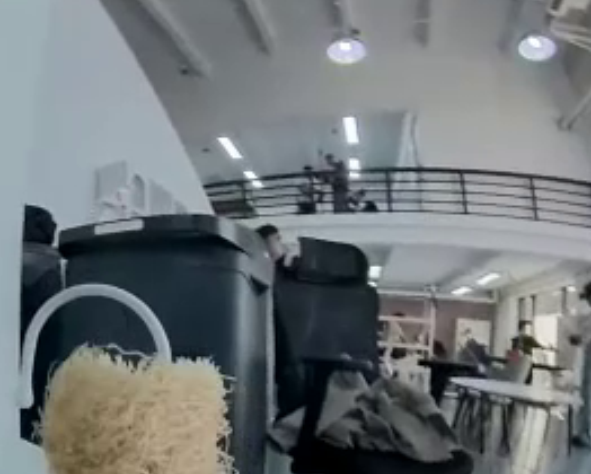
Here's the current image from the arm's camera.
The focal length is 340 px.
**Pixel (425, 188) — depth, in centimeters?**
637.8 centimeters.

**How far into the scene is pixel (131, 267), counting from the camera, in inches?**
29.8 inches.

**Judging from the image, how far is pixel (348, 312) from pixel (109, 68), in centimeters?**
250.7 centimeters.

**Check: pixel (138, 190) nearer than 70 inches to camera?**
No.

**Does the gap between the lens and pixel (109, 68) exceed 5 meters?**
No.

